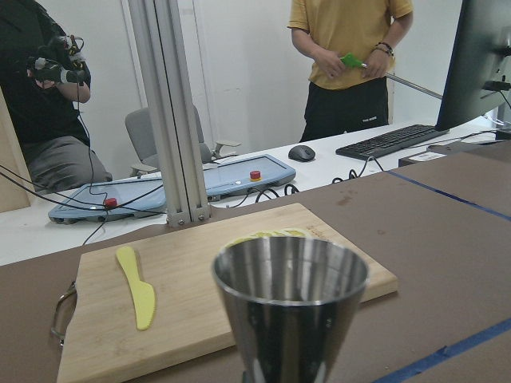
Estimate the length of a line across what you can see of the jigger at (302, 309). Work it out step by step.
True size ≈ 3.8 cm
Endpoints: (225, 309), (355, 309)
Apparent size = 355 - 225 = 130 px
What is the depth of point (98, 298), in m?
0.404
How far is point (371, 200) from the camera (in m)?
0.620
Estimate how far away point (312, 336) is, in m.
0.104
